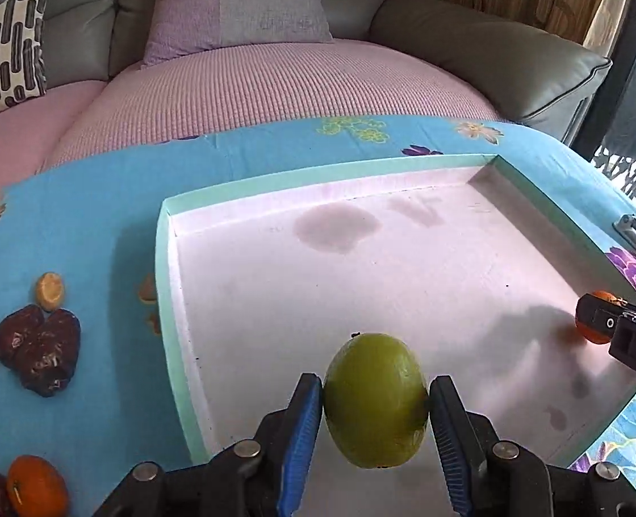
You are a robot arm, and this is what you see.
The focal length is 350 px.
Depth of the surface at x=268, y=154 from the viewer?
around 31.0 centimeters
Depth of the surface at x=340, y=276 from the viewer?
around 20.9 centimeters
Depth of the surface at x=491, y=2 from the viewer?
around 80.9 centimeters
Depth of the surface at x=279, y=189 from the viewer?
around 23.8 centimeters
